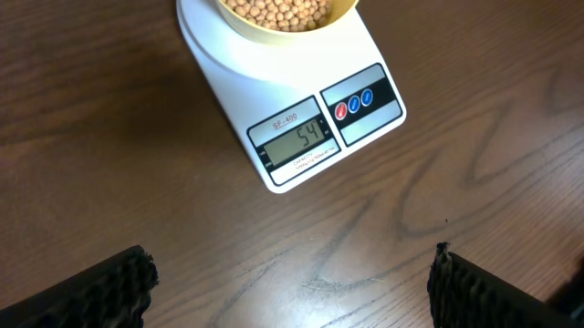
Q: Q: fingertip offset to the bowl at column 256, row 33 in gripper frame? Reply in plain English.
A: I'd say 2.5 centimetres left, 6.4 centimetres up and 14.2 centimetres forward.
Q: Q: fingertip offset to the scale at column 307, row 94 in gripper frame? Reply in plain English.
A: I'd say 1.1 centimetres right, 1.4 centimetres up and 18.4 centimetres forward.
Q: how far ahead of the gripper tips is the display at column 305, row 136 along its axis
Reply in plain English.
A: Around 16.8 centimetres forward.
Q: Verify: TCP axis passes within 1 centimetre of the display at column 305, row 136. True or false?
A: false
